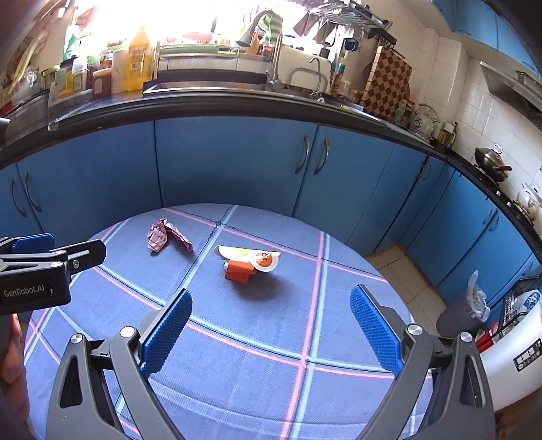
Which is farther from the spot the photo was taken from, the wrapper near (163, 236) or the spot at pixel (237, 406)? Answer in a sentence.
Given the wrapper near (163, 236) and the spot at pixel (237, 406), the farther one from the lens is the wrapper near (163, 236).
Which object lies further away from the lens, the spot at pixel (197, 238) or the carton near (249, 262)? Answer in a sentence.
Between the carton near (249, 262) and the spot at pixel (197, 238), the one that lies farther from the camera is the spot at pixel (197, 238).
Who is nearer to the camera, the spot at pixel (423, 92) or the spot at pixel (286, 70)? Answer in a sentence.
Measured from the camera, the closer of the spot at pixel (423, 92) and the spot at pixel (286, 70) is the spot at pixel (286, 70).
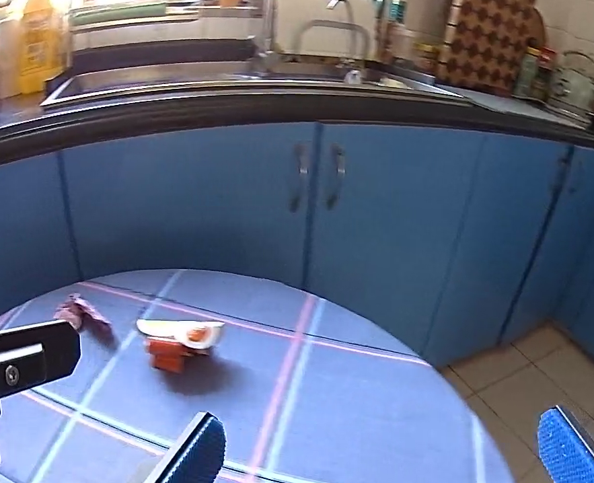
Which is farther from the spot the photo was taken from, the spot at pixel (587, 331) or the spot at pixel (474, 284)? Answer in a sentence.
Given the spot at pixel (587, 331) and the spot at pixel (474, 284), the farther one from the lens is the spot at pixel (587, 331).
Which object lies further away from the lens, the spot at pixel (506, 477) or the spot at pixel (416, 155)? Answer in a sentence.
Between the spot at pixel (416, 155) and the spot at pixel (506, 477), the one that lies farther from the camera is the spot at pixel (416, 155).
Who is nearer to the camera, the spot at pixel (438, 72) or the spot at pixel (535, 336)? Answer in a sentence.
Measured from the camera, the closer of the spot at pixel (438, 72) and the spot at pixel (535, 336) is the spot at pixel (438, 72).
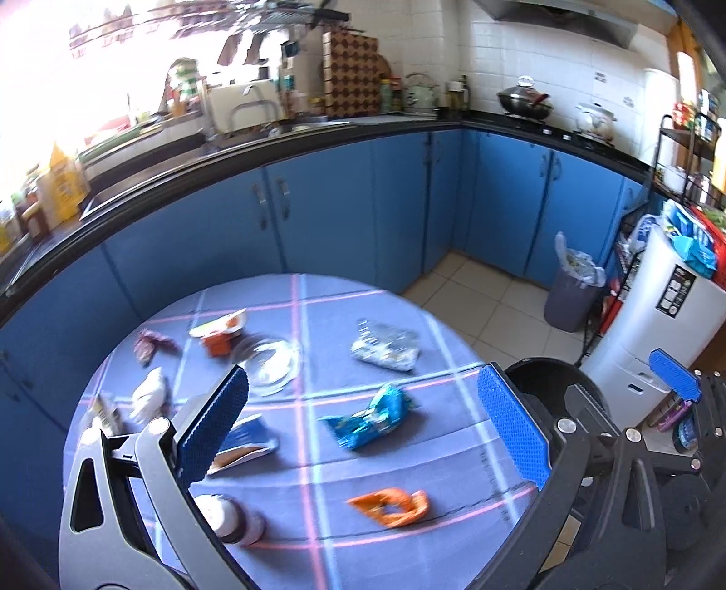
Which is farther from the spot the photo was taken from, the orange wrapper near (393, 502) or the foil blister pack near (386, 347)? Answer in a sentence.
Given the orange wrapper near (393, 502) and the foil blister pack near (386, 347), the farther one from the lens is the foil blister pack.
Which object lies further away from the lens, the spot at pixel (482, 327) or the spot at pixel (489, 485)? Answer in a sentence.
Between the spot at pixel (489, 485) and the spot at pixel (482, 327), the one that lies farther from the camera is the spot at pixel (482, 327).
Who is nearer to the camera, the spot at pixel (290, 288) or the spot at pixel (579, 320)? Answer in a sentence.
Measured from the camera, the closer of the spot at pixel (290, 288) and the spot at pixel (579, 320) is the spot at pixel (290, 288).
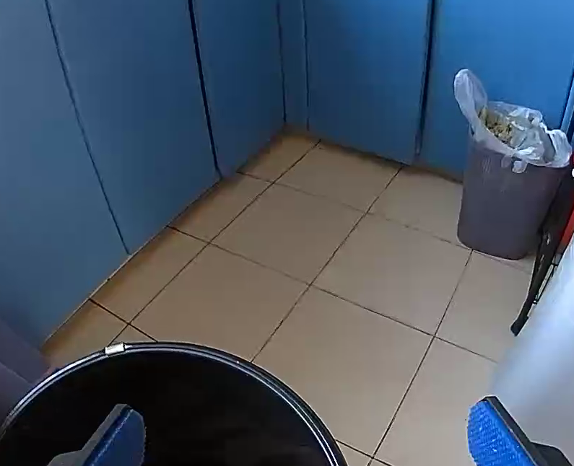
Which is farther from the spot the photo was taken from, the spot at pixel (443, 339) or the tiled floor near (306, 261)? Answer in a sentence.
Given the spot at pixel (443, 339) and the tiled floor near (306, 261), the farther one from the lens is the tiled floor near (306, 261).
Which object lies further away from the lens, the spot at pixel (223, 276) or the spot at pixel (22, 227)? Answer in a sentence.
Between the spot at pixel (22, 227) and the spot at pixel (223, 276), the one that lies farther from the camera is the spot at pixel (223, 276).
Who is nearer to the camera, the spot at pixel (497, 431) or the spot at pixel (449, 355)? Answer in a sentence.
Measured from the camera, the closer of the spot at pixel (497, 431) and the spot at pixel (449, 355) is the spot at pixel (497, 431).
